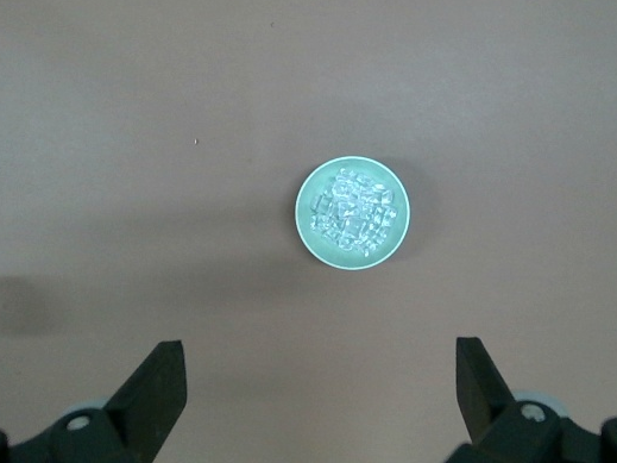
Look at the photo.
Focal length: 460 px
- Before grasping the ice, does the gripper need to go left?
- no
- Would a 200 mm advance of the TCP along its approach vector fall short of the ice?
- yes
